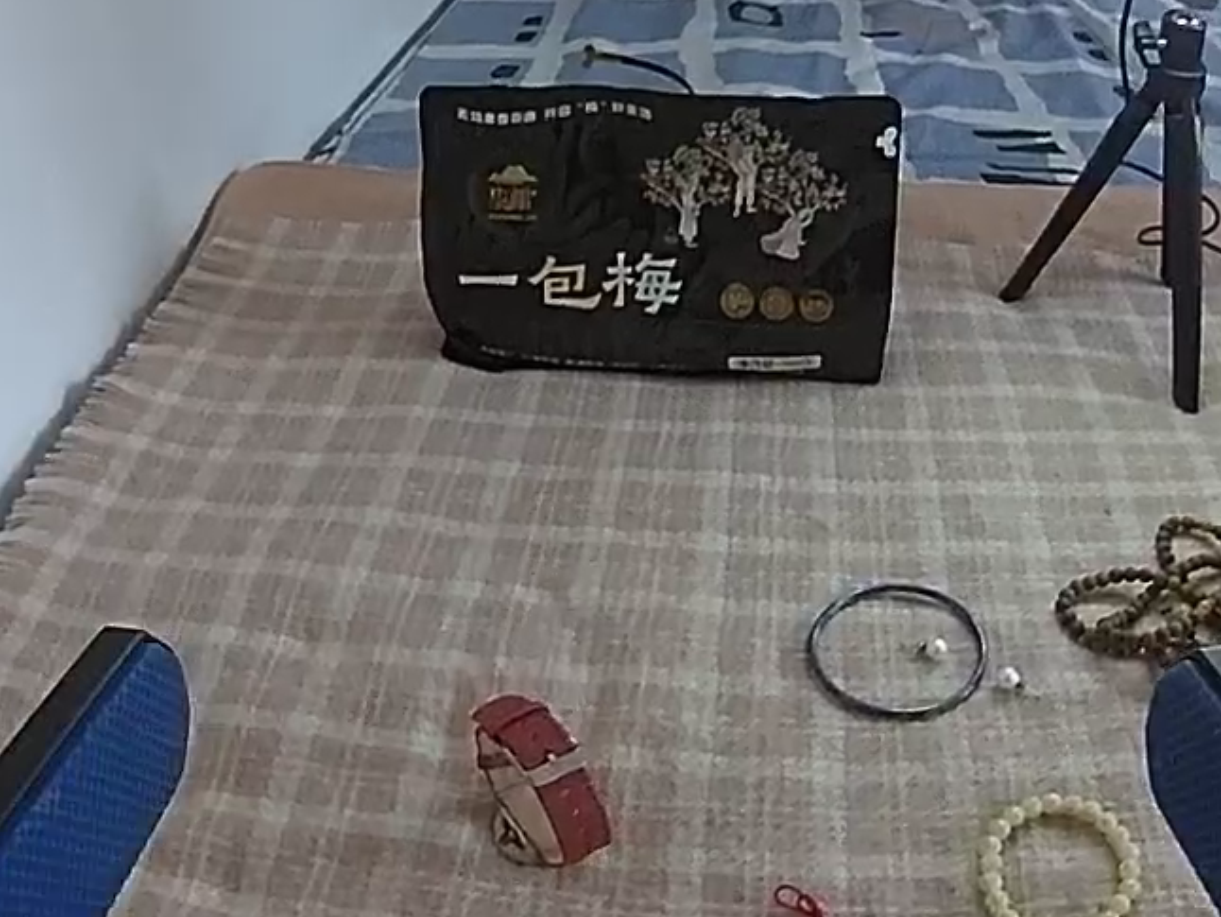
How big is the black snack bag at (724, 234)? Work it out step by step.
Actual size ≈ 23.7 cm
Endpoints: (422, 226), (894, 240)
Apparent size = sqrt((894 - 422)^2 + (240 - 226)^2) = 472 px
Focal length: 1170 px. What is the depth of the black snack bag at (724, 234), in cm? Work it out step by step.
Distance from the camera = focal length * actual size / apparent size = 1170 * 23.7 / 472 = 58.7 cm
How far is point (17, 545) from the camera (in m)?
0.480
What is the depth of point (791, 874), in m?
0.356
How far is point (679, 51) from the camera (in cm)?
109.6
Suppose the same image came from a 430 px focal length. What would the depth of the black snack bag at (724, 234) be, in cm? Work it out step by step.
Distance from the camera = focal length * actual size / apparent size = 430 * 23.7 / 472 = 21.6 cm
